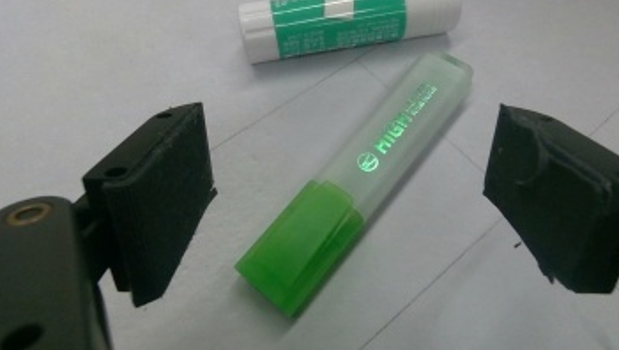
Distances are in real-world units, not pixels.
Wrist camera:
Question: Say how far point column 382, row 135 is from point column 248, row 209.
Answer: About 57 mm.

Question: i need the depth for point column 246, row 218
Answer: About 144 mm.

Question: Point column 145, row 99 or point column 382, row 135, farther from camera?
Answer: Point column 145, row 99.

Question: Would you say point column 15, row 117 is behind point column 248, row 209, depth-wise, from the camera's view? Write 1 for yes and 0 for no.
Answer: 1

